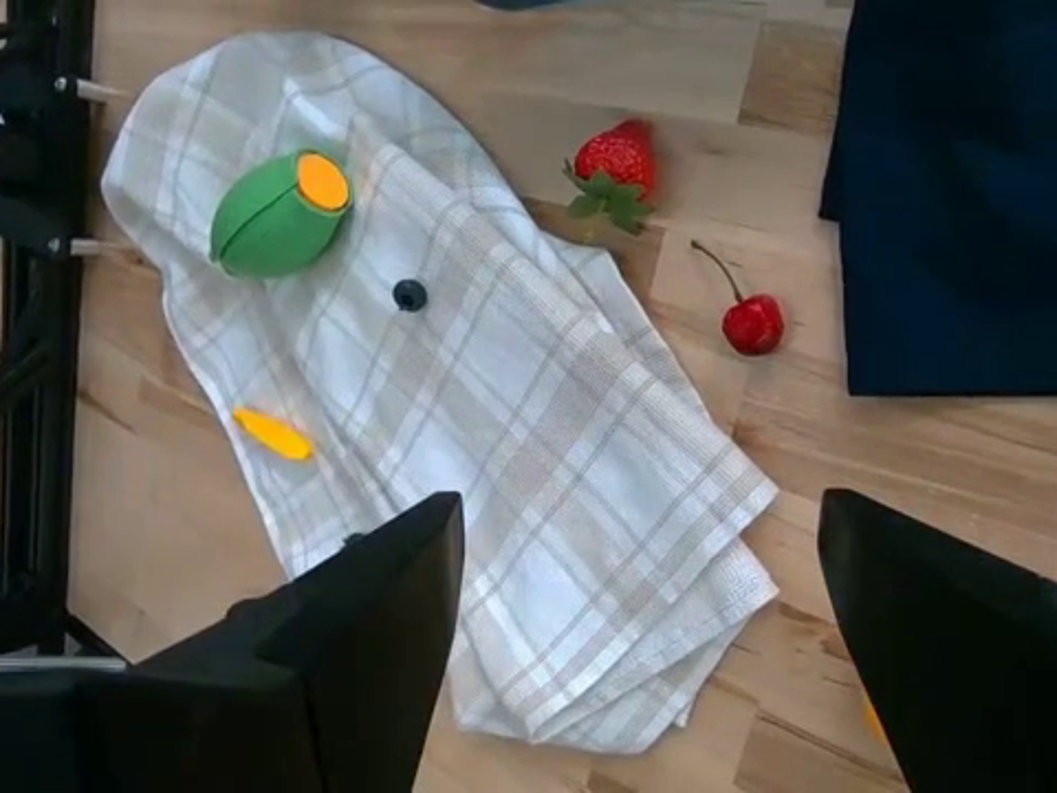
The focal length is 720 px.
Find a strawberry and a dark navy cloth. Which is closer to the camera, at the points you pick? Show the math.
Strawberry: at (608, 172), depth: about 27.2 cm
Dark navy cloth: at (1049, 186), depth: about 22.2 cm
Comparison: 22.2 < 27.2
Answer: dark navy cloth
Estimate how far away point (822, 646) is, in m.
0.283
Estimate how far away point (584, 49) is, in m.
0.308
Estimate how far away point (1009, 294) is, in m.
0.234
